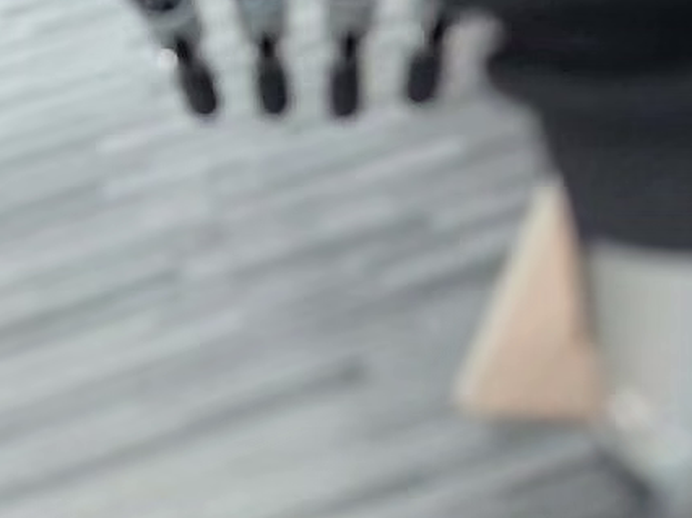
farther object (the point at x=475, y=98 | the point at x=454, y=452) - the point at x=475, y=98
the point at x=413, y=140 vs the point at x=325, y=466 closest - the point at x=325, y=466
the point at x=413, y=140 to the point at x=475, y=98 dist - 0.106m
Euclidean the point at x=285, y=388–the point at x=454, y=452 - 0.158m
